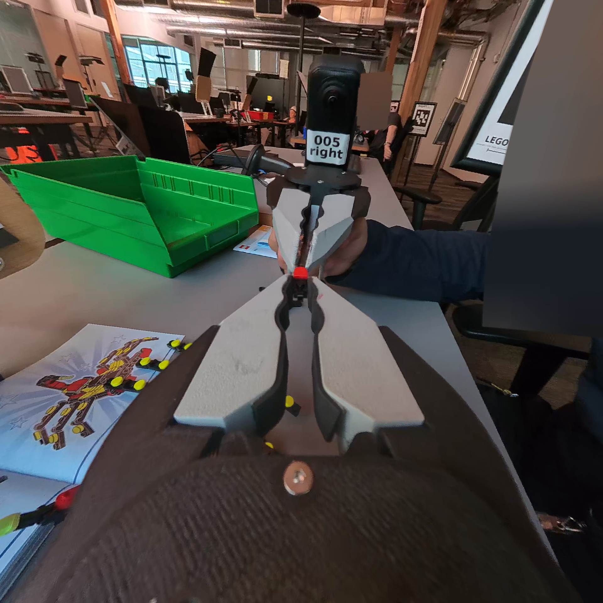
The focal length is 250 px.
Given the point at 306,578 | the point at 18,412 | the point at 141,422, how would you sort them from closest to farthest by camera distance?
the point at 306,578
the point at 141,422
the point at 18,412

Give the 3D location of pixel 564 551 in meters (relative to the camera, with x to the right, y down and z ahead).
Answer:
(0.228, 0.217, 0.219)

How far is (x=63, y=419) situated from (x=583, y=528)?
0.42 m

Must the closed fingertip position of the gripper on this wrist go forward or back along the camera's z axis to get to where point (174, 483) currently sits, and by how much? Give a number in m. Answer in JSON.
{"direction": "back", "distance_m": 0.103}

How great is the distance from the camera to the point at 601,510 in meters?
0.20

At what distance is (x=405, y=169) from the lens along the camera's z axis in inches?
172.83

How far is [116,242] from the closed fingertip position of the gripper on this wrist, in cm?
32.2

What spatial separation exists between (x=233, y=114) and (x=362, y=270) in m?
4.30

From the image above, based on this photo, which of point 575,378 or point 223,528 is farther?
point 575,378

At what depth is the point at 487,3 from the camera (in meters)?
4.18

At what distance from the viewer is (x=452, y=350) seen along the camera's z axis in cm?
27.7

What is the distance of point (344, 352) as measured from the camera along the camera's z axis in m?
0.08

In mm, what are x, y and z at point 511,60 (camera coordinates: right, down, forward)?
(392, -451, 473)

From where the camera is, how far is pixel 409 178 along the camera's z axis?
4592 millimetres

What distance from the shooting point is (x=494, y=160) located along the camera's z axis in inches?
21.86

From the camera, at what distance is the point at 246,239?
46.4cm

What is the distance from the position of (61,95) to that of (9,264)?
6517 millimetres

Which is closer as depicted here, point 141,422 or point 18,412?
point 141,422

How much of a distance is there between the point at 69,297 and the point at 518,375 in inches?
28.20

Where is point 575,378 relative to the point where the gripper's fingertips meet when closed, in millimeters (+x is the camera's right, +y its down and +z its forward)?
(1335, 388, 1078)

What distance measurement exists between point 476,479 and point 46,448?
0.23 meters

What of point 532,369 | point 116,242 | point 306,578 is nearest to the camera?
point 306,578

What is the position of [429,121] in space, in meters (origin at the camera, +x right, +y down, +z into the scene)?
(1.380, -1.947, 2.735)

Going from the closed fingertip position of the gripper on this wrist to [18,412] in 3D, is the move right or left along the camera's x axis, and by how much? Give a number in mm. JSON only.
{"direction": "left", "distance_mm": 196}

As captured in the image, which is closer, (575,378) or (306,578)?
(306,578)

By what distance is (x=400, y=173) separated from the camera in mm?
4252

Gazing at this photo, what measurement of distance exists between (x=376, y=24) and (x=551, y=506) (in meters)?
6.84
